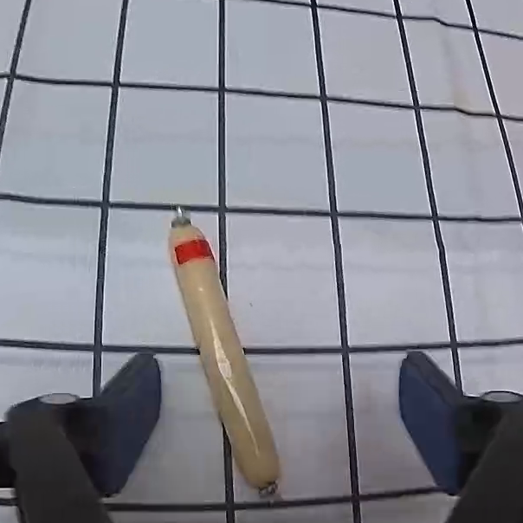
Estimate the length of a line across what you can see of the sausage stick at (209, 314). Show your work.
Actual span ~ 9.2 cm
Edge pixels: (177, 214), (267, 496)
Apparent span = sqrt((267 - 177)**2 + (496 - 214)**2) = 296 px
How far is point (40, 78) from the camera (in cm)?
21.9
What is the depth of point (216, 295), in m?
0.19
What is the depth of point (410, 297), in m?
0.21
